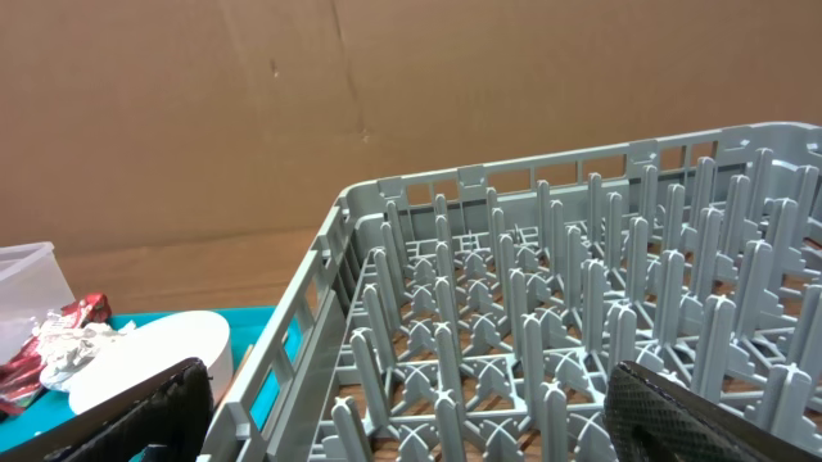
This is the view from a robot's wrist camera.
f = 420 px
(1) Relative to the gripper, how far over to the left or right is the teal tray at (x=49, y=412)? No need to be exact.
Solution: 32 centimeters left
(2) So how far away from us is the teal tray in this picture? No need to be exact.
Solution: 37 centimeters
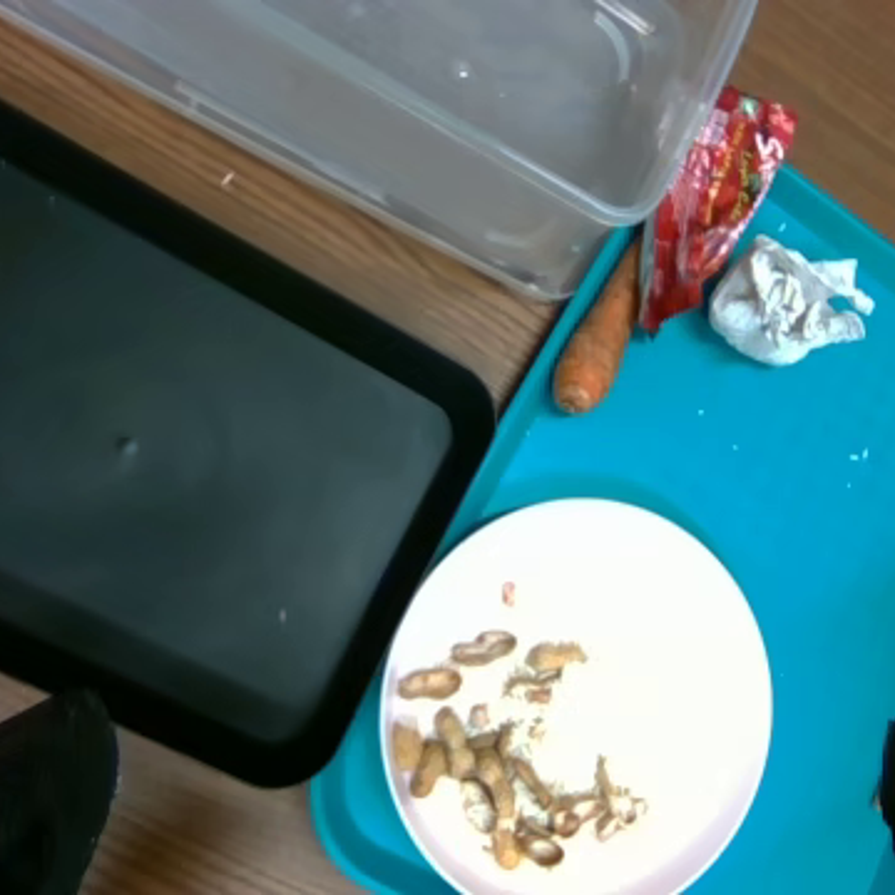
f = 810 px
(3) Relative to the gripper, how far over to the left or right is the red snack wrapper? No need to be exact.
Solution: 10 centimeters right
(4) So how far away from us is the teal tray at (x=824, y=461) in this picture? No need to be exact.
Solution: 43 centimeters
